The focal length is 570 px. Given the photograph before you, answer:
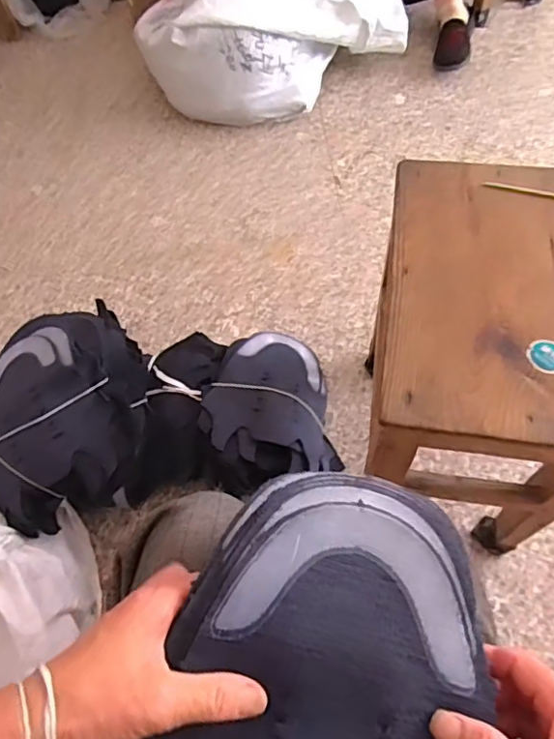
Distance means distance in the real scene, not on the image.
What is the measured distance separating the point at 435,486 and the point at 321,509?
324 mm

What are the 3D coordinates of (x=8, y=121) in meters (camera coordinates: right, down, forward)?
(-0.640, -0.591, 1.320)

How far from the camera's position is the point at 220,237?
1.142m

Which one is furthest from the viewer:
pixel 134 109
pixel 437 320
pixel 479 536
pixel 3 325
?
pixel 134 109

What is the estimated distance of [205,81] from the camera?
117.6 centimetres

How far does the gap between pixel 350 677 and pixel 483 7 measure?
1573 millimetres

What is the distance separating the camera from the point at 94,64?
1412mm

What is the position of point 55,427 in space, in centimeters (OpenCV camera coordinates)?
(-28.4, 7.3, 73.1)

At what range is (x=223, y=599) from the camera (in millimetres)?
330

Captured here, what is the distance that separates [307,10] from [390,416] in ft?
3.462

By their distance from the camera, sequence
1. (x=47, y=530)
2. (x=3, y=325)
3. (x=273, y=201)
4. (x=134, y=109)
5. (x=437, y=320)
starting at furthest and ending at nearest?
(x=134, y=109)
(x=273, y=201)
(x=3, y=325)
(x=47, y=530)
(x=437, y=320)

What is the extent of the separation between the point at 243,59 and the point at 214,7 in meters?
0.110

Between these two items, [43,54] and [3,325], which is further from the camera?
[43,54]

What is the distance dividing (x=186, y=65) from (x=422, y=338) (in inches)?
35.87

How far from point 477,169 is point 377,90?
821 mm

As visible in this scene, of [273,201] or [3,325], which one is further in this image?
[273,201]

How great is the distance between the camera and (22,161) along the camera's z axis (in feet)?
4.106

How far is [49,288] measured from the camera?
3.558 feet

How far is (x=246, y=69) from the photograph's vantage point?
117.8 centimetres

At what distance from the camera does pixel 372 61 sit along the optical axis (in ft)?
4.537

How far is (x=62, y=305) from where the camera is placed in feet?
3.494

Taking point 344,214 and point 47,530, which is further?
point 344,214

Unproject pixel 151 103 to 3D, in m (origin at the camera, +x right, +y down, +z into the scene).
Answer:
(-0.301, -0.636, 1.336)
